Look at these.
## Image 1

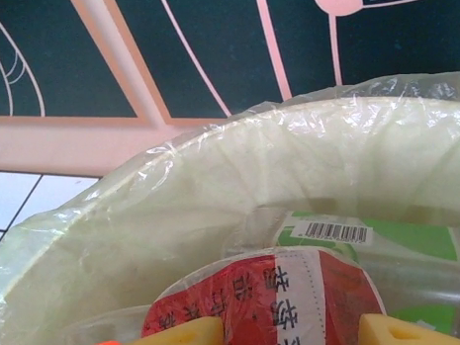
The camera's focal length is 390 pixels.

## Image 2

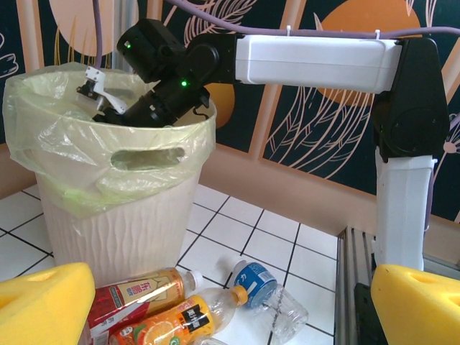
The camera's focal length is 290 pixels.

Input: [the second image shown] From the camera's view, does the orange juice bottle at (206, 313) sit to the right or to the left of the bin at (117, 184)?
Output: Right.
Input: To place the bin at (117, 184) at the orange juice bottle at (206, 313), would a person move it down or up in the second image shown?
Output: Down.
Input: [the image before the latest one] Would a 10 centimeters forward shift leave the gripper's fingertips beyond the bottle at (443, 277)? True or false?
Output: True.
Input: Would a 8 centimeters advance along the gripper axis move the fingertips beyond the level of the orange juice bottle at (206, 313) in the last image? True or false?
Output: False.
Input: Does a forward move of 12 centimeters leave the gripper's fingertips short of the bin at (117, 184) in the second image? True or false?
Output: True.
